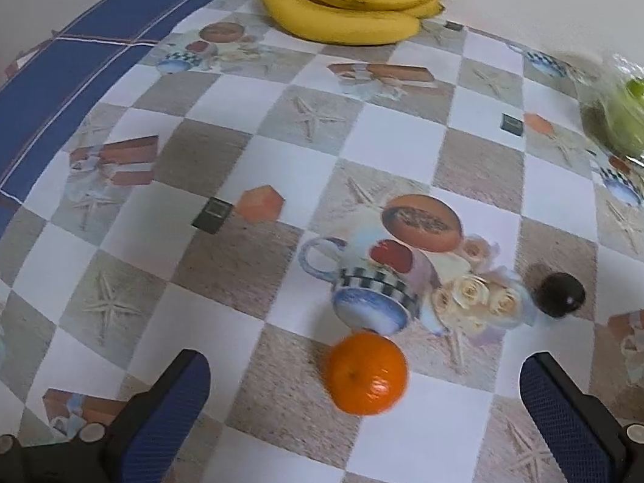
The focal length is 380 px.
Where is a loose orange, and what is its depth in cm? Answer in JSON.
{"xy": [366, 374], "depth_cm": 15.9}
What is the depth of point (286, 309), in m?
0.203
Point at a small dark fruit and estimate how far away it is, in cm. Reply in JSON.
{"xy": [559, 294], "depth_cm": 19.8}
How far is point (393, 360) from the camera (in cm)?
16.4
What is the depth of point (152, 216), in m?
0.223
